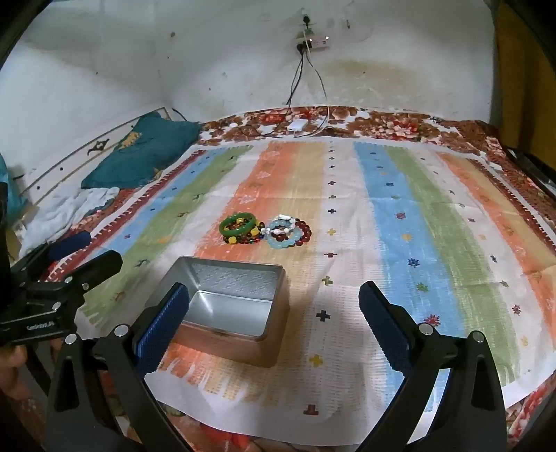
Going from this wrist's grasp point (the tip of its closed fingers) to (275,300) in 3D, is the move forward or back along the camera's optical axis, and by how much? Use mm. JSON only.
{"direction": "forward", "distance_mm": 62}

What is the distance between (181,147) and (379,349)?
1.02 m

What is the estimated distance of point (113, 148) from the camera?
790 millimetres

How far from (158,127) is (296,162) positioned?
81.8 centimetres

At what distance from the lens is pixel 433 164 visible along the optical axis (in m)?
0.55

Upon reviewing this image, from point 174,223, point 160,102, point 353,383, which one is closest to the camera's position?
point 353,383

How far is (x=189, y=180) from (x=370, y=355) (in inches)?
25.75

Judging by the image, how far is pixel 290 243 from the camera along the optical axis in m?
0.35

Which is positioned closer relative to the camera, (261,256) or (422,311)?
(422,311)

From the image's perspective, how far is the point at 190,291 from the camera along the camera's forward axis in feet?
0.88

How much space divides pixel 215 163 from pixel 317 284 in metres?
0.58

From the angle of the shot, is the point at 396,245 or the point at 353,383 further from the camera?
the point at 396,245

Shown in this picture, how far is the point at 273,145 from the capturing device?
0.76m

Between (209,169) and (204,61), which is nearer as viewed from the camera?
(209,169)

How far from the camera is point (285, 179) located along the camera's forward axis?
1.783 feet

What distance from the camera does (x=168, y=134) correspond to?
34.75 inches

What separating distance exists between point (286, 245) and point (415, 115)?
102.6cm

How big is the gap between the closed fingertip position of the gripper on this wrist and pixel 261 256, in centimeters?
21.3

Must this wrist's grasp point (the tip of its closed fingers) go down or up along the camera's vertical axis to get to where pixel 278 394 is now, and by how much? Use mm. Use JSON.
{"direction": "down", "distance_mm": 123}

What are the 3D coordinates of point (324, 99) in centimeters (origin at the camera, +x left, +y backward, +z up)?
(-24.6, -95.2, 67.0)

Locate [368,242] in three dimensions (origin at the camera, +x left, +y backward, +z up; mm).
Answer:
(-150, -328, -23)

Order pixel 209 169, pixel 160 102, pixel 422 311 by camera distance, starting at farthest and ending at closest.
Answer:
pixel 160 102 → pixel 209 169 → pixel 422 311

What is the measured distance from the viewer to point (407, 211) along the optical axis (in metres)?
0.38

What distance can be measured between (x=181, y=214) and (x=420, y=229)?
513 mm

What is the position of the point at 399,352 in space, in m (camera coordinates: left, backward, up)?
(-0.047, -0.062, -0.048)

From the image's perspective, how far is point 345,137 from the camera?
76.4 centimetres

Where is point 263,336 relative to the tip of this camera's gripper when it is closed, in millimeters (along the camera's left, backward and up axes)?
(12, -32, -53)
